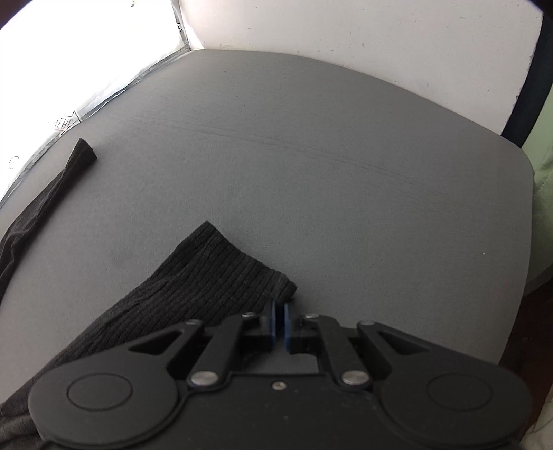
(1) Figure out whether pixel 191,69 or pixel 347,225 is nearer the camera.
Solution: Pixel 347,225.
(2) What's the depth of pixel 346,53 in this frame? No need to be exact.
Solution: 34 centimetres.
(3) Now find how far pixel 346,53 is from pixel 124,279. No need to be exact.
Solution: 45 centimetres.
